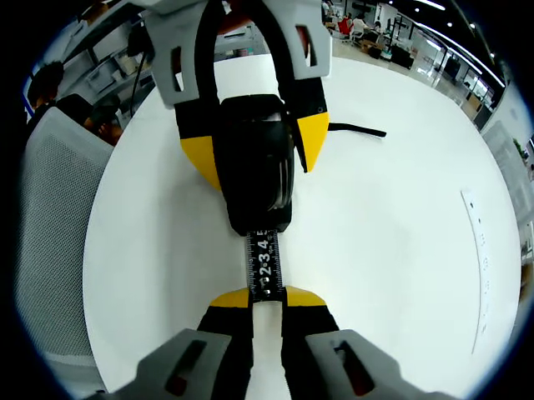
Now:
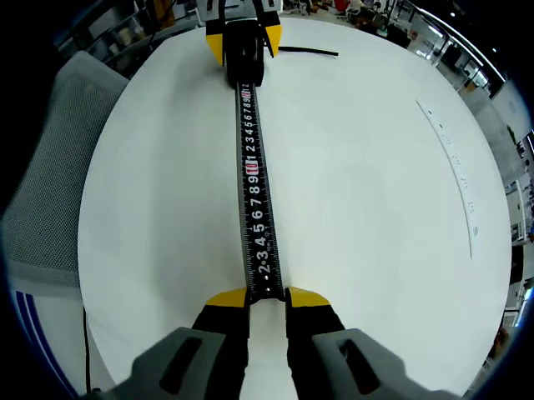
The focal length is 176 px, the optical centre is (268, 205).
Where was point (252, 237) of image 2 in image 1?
moved
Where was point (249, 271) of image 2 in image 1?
on the gripper
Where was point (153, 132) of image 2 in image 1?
[142, 281]
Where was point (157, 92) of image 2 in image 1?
[138, 196]
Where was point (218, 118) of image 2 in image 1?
hidden
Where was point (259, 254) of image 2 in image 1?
moved
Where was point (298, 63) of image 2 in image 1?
[336, 158]
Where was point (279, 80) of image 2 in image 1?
[312, 208]
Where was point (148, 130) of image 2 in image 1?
[135, 273]
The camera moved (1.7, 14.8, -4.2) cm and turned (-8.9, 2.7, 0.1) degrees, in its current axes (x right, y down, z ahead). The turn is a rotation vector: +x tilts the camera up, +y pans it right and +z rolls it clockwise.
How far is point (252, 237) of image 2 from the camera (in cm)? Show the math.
In image 1: it moved, so can't triangulate
Depth by eye ≈ 12.0 cm
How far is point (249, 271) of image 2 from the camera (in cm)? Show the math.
In image 1: it moves with the camera, so can't triangulate
Depth by eye ≈ 11.1 cm
